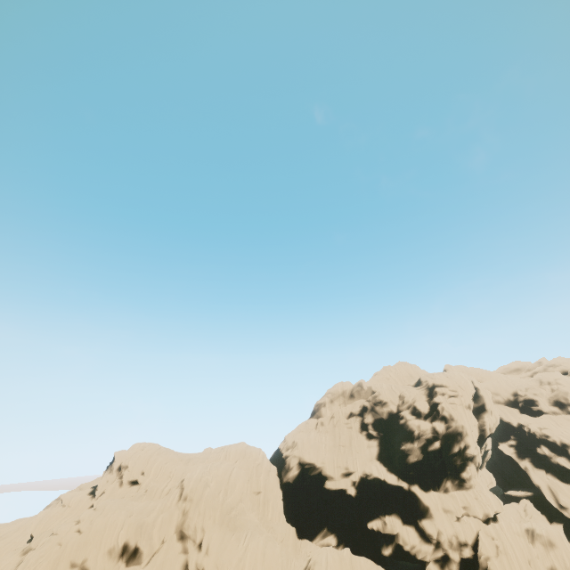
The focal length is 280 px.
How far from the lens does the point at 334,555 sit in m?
38.2

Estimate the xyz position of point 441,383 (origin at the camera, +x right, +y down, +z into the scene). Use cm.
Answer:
(2941, 1852, 5362)

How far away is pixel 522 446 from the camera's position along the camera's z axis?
189 feet

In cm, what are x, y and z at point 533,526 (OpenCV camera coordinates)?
(3447, 3349, 3947)

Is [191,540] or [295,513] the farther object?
[295,513]

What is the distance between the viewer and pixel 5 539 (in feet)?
153

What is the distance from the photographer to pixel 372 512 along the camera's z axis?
46.2 meters

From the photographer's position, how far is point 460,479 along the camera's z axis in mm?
44688

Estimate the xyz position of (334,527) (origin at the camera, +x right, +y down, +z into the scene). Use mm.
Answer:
(8238, 40449, 47500)

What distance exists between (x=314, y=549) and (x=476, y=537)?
23.0 metres

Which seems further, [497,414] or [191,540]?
[497,414]

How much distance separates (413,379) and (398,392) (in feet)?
42.2

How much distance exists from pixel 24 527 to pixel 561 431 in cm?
9864

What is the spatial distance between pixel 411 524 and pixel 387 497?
15.6 feet

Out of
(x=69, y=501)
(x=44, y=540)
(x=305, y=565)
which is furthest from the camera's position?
(x=69, y=501)

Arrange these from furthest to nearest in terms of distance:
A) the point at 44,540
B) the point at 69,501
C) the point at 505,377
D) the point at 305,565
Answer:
the point at 505,377
the point at 69,501
the point at 305,565
the point at 44,540

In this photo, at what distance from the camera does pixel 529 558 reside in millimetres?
37031

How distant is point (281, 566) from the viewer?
37875 mm

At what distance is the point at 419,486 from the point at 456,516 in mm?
5522

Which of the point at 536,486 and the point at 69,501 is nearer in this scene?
the point at 69,501

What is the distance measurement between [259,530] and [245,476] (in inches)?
401

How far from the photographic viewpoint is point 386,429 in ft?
184

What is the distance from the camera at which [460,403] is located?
50.1 m
